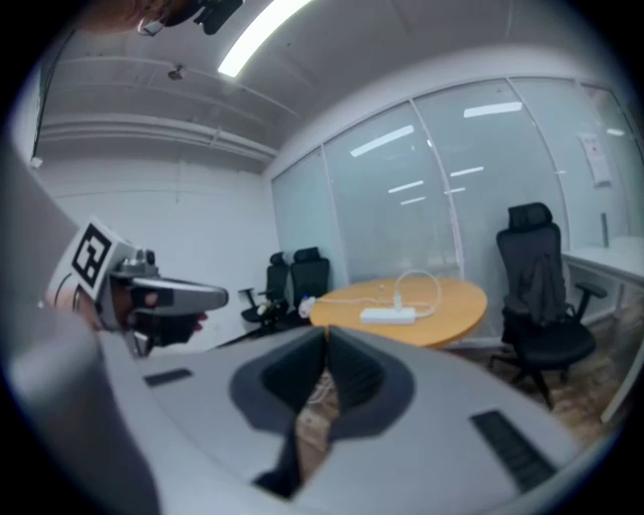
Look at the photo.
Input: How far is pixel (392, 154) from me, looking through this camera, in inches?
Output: 45.8 inches
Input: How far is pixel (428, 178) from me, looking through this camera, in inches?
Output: 40.3 inches
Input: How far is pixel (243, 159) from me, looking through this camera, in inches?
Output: 84.5 inches
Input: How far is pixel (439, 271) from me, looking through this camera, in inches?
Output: 41.6 inches
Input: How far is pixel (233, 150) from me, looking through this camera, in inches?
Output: 66.8 inches
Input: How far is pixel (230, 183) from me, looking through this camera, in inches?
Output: 77.7 inches
